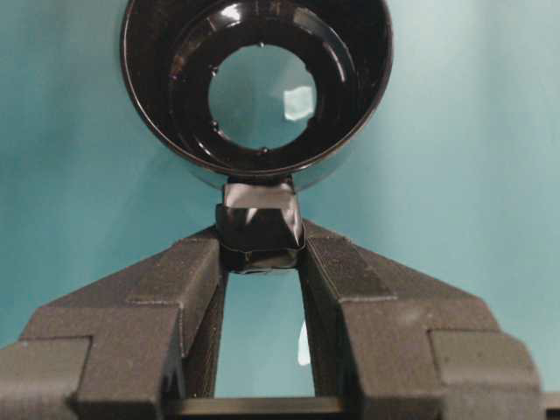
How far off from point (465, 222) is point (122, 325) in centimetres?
15.5

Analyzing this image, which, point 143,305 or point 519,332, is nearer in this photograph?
point 143,305

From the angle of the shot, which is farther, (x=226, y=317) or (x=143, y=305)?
(x=226, y=317)

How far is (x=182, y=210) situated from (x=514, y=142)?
0.430ft

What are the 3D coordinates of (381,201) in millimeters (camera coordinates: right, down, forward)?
(43, -2, 212)

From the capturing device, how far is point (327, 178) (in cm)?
21.4

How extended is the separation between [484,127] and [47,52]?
17.7cm

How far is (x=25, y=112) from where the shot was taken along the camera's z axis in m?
0.221

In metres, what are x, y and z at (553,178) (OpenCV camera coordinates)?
(0.109, -0.011, 0.213)

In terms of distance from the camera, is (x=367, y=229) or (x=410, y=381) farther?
(x=367, y=229)

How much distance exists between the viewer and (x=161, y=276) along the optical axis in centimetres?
11.2

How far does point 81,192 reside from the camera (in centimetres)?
21.5

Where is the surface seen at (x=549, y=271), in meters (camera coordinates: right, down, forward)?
(0.105, 0.024, 0.207)

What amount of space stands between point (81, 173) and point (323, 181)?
94mm

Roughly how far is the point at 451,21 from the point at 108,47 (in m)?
0.140

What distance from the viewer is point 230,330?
0.671 ft

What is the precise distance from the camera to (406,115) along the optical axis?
0.715 feet

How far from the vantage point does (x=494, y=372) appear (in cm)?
8.8

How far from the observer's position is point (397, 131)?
0.217 m

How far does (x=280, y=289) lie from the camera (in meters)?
0.207

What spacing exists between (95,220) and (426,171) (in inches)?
5.05
